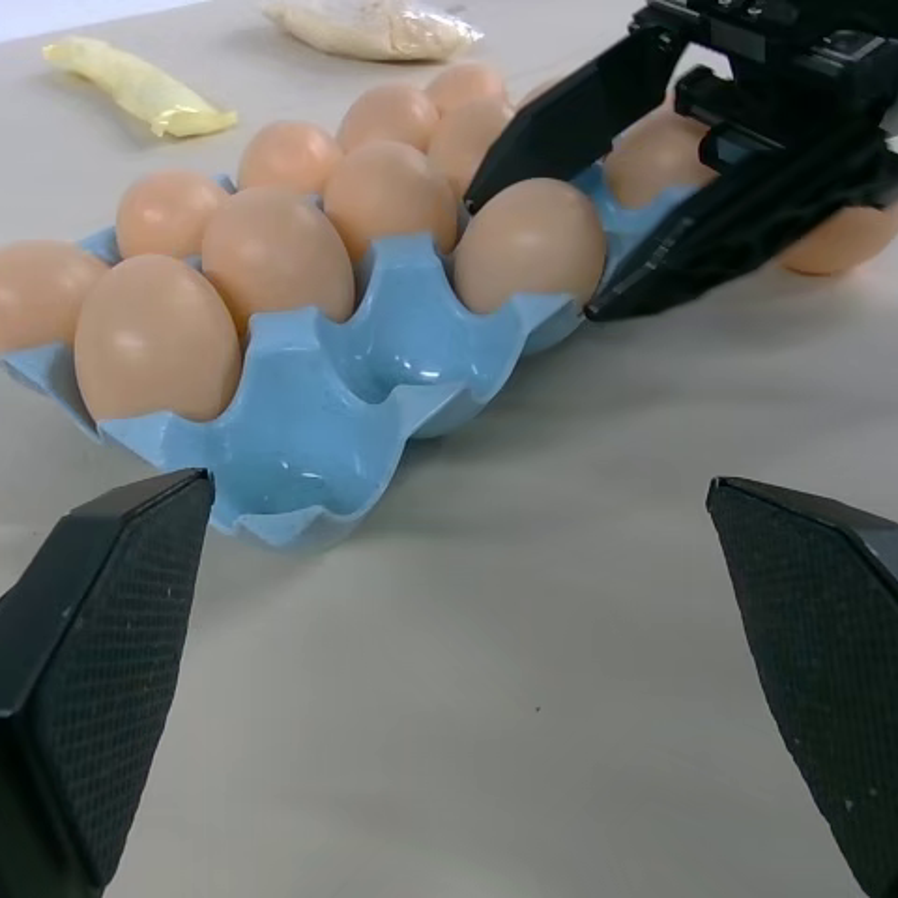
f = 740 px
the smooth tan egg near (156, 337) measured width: 3.7 cm
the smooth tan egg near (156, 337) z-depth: 17.3 cm
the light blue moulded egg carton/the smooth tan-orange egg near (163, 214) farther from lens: the smooth tan-orange egg
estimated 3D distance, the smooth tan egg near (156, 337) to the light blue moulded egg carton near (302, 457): 4.4 cm
